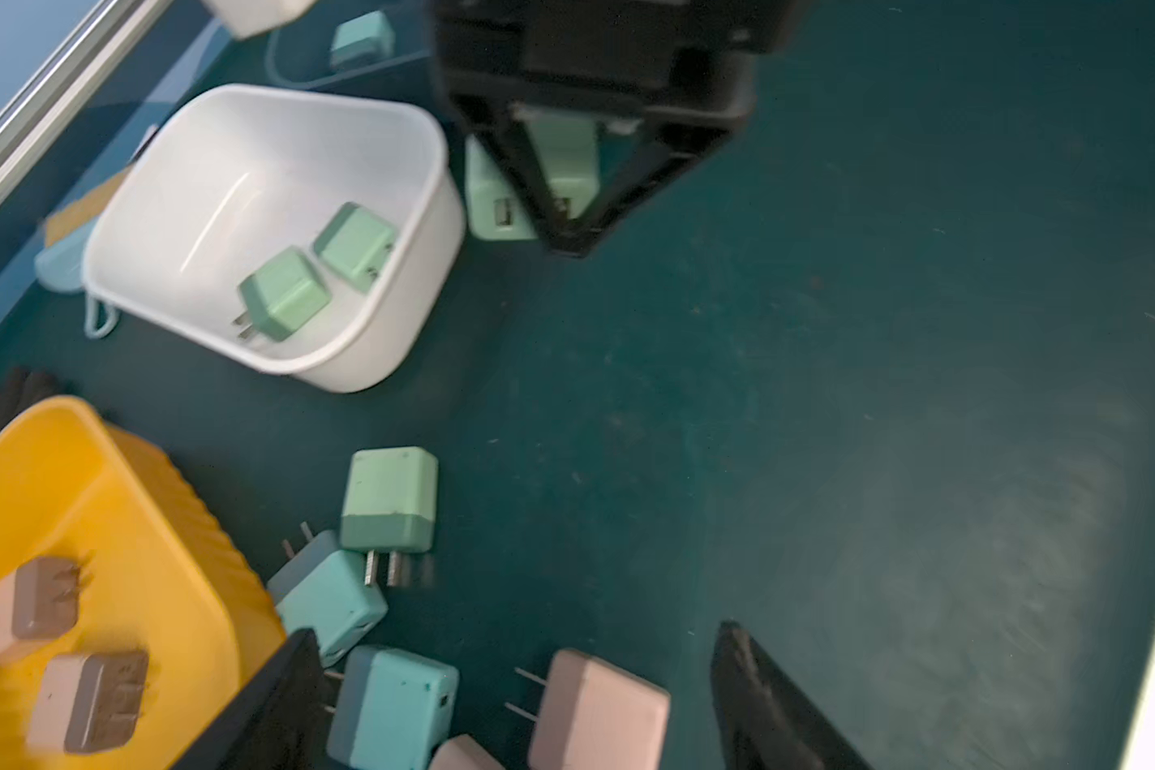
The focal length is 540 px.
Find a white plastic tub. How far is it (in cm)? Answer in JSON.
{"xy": [218, 200], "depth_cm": 41.5}
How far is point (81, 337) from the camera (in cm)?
41.6
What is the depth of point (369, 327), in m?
0.27
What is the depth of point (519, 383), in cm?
28.9
